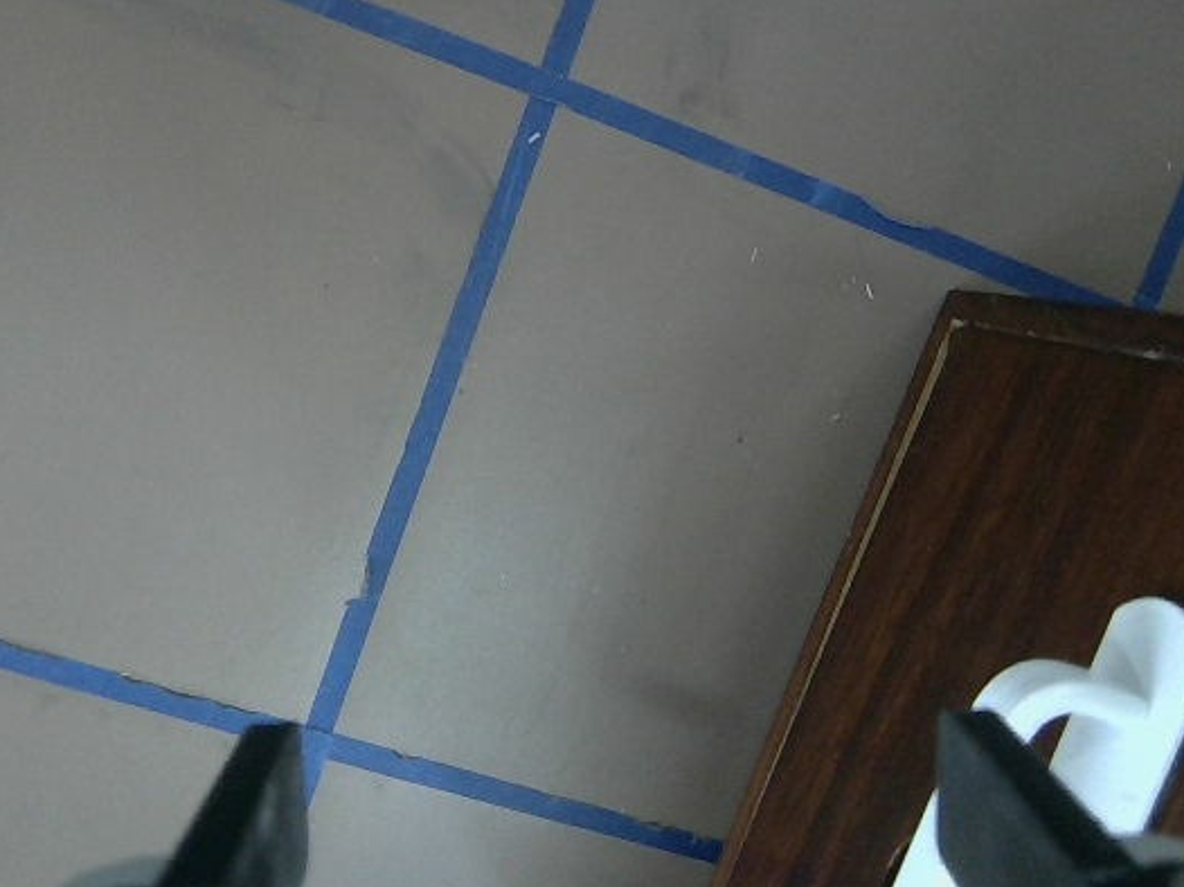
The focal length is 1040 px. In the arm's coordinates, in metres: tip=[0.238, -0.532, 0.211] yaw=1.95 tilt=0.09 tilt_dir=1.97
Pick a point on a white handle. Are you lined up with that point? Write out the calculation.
White handle: at (1128, 703)
Going straight down, the gripper lands at: (515, 467)
Gap right in the picture ≈ 0.122 m
Gap up in the picture ≈ -0.024 m
Picture right, in the arm's axes = (cos(yaw), sin(yaw)) = (cos(1.95), sin(1.95)) = (-0.370, 0.929)
Picture up, in the arm's axes = (-sin(yaw), cos(yaw)) = (-0.929, -0.370)
Move = gap right × picture right + gap up × picture up = 0.122 × (-0.370, 0.929) + (-0.024) × (-0.929, -0.370) = (-0.023, 0.122) m
New position = tip + move = (0.238, -0.532) + (-0.023, 0.122) = (0.215, -0.410) m
Distance to move = √((-0.023)² + 0.122²) = 0.124 m
Lined up (within 0.02 m)? 0.124 ≥ 0.02, so no
